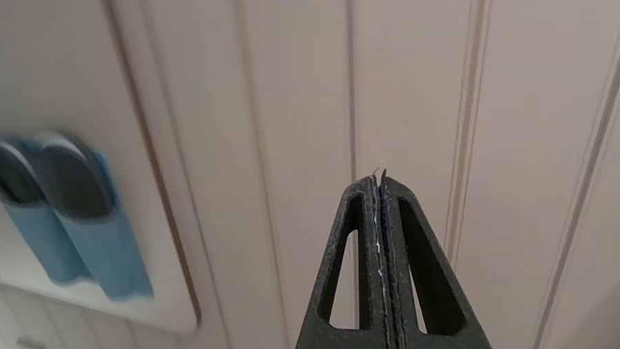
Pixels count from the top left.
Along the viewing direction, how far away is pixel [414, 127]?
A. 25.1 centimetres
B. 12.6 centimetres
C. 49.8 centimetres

C

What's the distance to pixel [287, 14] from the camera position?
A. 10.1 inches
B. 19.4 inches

B

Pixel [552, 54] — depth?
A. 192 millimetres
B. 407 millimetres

B

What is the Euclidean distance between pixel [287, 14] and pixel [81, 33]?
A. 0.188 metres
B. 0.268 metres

B

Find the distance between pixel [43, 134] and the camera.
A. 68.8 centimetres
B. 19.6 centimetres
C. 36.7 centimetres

A

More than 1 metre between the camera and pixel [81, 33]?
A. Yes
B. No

B

